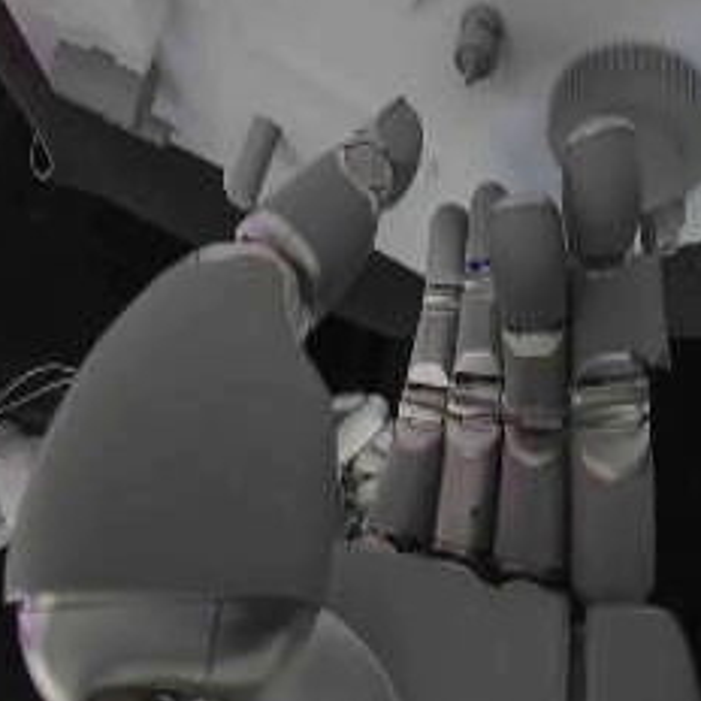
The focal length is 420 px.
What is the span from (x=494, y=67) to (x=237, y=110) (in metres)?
0.147

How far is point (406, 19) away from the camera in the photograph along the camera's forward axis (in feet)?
0.405

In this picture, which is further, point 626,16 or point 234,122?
point 234,122

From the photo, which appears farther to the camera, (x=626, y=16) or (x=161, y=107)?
(x=161, y=107)

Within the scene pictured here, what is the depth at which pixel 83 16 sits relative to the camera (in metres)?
0.142

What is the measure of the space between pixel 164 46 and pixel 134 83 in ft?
0.077

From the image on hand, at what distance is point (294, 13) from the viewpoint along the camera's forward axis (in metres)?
0.135

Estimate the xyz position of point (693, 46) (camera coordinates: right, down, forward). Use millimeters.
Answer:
(104, -71, 86)

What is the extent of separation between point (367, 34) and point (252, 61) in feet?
0.200

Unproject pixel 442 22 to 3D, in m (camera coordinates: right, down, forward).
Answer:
(0.031, -0.088, 0.120)

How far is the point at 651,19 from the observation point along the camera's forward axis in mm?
86

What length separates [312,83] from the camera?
169 millimetres

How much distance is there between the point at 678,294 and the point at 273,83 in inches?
11.37

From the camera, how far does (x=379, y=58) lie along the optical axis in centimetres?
14.5

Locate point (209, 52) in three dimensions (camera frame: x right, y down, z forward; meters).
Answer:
(-0.067, -0.112, 0.169)

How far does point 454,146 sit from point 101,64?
0.184 metres

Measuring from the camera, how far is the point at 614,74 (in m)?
0.099

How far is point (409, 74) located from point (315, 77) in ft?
0.140

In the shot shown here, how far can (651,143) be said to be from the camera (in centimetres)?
10.5

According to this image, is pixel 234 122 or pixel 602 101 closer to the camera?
pixel 602 101

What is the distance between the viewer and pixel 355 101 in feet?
0.565
